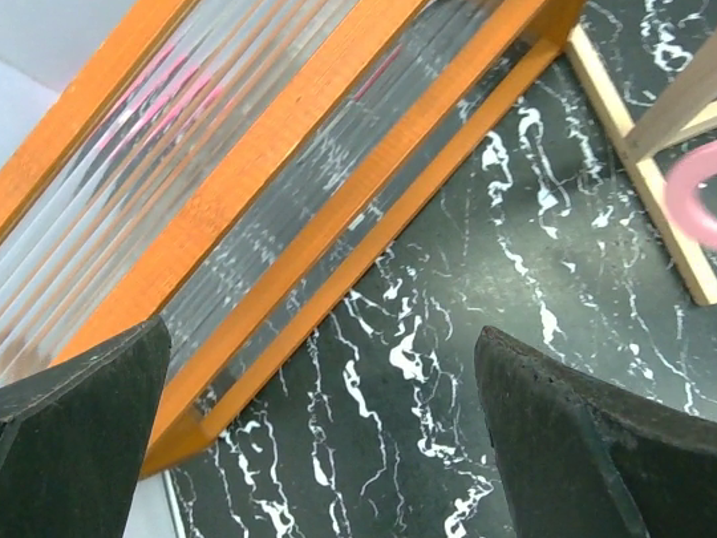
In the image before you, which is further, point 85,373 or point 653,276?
point 653,276

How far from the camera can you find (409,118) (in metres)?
0.333

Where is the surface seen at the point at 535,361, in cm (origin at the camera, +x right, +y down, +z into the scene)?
(3.6, 1.9, 11.0)

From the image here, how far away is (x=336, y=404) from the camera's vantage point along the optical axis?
48.0 cm

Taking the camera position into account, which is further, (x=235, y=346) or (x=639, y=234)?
(x=639, y=234)

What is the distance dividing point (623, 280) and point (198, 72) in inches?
15.02

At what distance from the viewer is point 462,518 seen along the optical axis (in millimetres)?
450

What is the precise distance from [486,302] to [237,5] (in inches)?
12.92

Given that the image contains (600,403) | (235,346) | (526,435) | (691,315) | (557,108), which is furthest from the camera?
(557,108)

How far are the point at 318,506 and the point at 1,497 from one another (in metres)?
0.442

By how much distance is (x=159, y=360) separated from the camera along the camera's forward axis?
139 mm

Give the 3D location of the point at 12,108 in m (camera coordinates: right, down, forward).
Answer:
(-0.331, -0.154, 0.472)

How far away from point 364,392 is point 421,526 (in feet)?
0.405

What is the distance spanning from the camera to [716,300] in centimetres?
41.4

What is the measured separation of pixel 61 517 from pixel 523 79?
471mm

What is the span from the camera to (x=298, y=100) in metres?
0.204

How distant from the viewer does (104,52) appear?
0.734 feet

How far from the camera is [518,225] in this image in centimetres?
47.0

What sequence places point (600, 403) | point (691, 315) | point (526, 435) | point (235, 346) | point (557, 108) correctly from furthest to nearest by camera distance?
point (557, 108) → point (691, 315) → point (235, 346) → point (526, 435) → point (600, 403)

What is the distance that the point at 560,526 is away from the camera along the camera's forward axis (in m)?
0.095

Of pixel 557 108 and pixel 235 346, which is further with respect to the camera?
pixel 557 108

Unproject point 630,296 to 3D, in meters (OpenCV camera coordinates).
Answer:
(0.226, 0.023, 0.447)

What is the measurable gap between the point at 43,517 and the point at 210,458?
0.448 m
